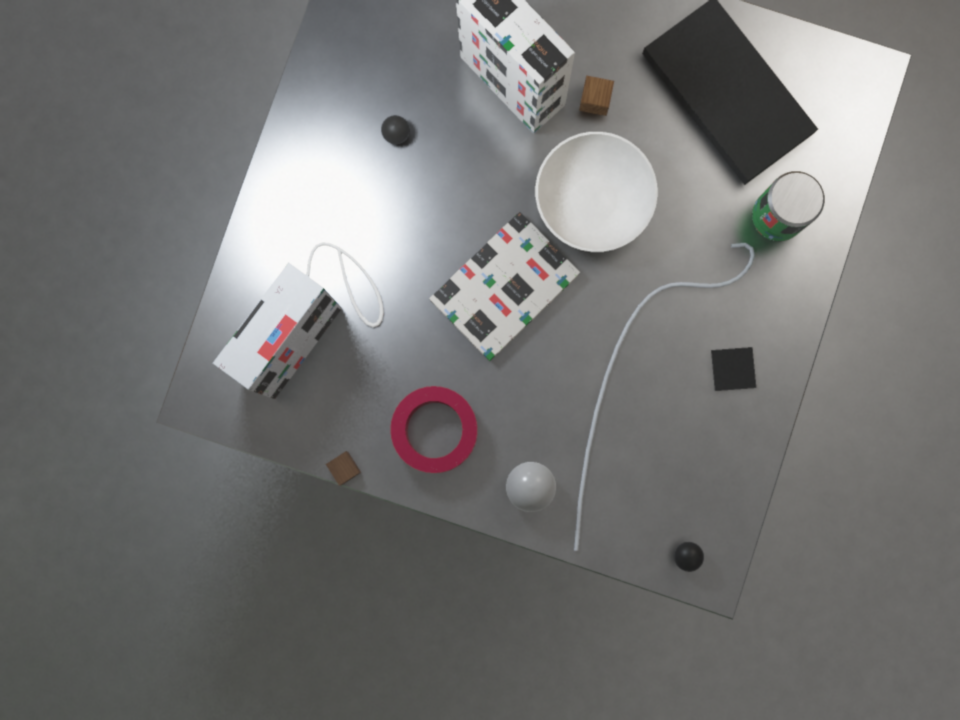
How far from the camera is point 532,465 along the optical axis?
1.667 m

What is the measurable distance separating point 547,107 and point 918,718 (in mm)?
1534

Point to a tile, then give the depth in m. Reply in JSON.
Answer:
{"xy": [733, 369], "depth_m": 1.723}

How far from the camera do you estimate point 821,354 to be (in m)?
2.566

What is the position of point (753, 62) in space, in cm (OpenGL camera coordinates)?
(37.7, 41.0, -173.9)

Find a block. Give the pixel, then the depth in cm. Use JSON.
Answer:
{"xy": [343, 468], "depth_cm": 169.4}

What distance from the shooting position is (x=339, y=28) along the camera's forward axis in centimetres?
177.8

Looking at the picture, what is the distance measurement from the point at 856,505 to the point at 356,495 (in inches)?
39.59

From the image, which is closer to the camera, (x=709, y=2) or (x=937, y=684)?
(x=709, y=2)

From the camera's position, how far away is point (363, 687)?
2515 millimetres

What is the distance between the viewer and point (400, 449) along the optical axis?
1.674m

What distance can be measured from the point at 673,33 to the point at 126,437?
1.420m

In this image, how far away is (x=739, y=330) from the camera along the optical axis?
5.681 feet

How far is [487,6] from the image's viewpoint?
5.081 ft

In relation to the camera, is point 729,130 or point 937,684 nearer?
point 729,130

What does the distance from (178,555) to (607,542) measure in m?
1.153

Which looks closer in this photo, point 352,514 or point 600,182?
point 600,182

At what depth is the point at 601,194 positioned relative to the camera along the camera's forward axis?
1.747m

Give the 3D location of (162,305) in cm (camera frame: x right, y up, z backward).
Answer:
(-65.1, 11.2, -259.1)
